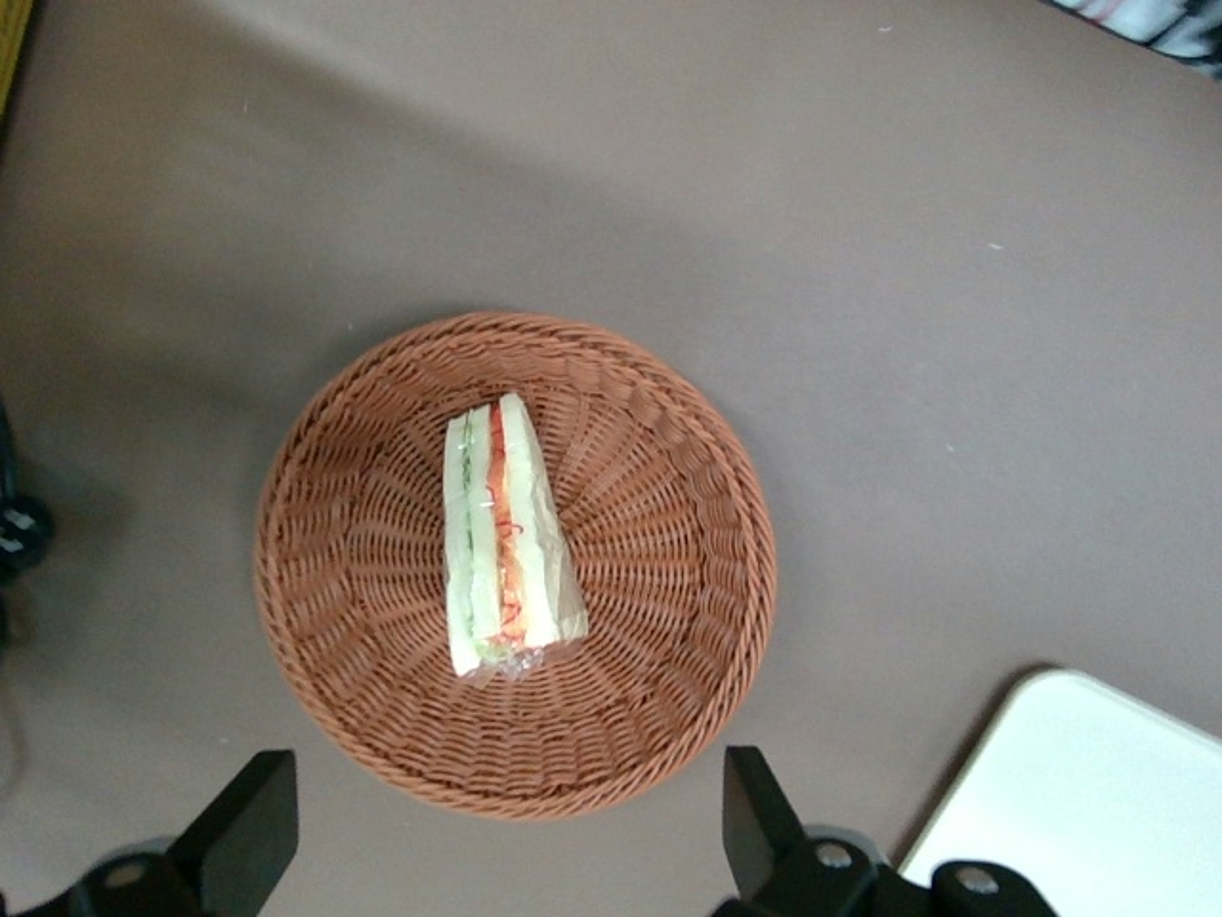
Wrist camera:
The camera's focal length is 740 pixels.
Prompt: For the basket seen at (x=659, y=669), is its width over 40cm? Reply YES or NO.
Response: NO

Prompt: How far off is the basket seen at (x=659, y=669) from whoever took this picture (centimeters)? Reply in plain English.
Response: Estimated at 46.5cm.

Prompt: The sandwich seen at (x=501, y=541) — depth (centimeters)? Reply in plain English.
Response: Roughly 36.7cm from the viewpoint.

